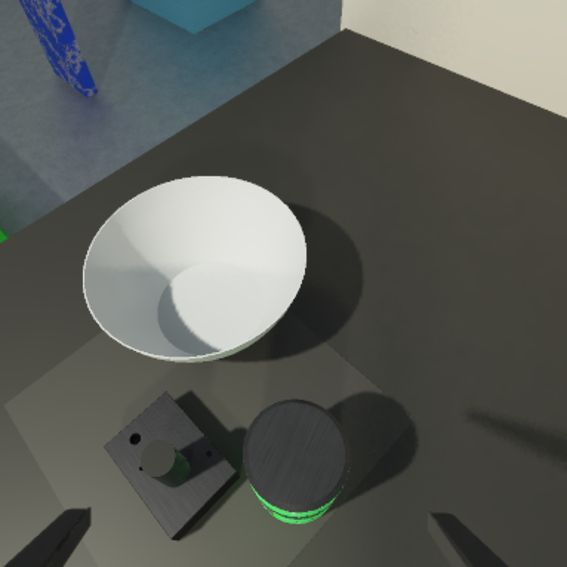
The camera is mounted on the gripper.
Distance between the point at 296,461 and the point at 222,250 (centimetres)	28.0 cm
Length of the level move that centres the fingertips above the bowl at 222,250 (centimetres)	24.4 cm
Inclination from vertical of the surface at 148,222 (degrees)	22°
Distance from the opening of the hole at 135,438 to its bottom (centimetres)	1.2 cm
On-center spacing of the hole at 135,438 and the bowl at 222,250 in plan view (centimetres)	16.1 cm
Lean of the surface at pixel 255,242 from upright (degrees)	27°
